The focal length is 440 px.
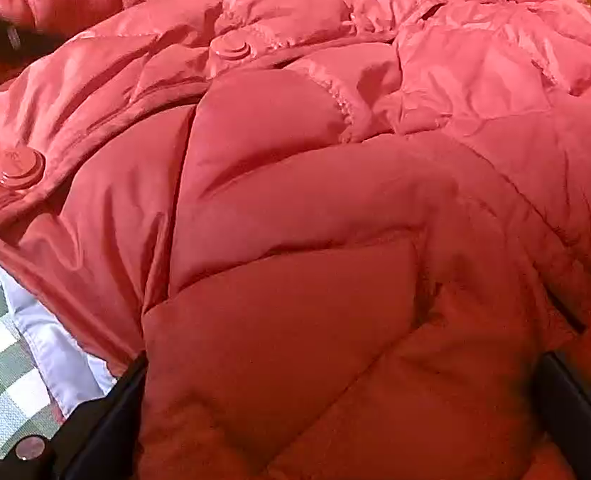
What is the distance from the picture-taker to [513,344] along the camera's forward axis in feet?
0.312

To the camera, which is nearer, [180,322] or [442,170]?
[180,322]

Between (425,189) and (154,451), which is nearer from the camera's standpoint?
(154,451)

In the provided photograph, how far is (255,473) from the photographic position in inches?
3.12

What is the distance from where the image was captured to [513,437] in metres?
0.084

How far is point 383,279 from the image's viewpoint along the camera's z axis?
100 millimetres

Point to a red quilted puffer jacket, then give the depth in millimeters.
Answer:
[386,187], 112 millimeters

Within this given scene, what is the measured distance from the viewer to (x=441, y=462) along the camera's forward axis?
7.9 cm

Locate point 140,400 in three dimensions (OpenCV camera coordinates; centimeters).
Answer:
(-3.5, 3.5, 8.9)

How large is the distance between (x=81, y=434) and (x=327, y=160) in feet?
0.296

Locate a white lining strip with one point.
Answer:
[52, 351]

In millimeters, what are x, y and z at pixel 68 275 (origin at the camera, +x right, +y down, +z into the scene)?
(-62, 10, 107)

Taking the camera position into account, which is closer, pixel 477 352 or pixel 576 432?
pixel 576 432

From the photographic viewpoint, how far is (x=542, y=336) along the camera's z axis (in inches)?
3.90

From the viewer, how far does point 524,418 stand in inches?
3.44

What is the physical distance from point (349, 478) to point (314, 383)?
0.070 feet

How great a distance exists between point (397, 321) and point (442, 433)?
0.027m

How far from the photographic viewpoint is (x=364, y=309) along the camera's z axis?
96mm

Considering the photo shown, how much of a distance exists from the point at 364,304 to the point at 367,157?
44 millimetres
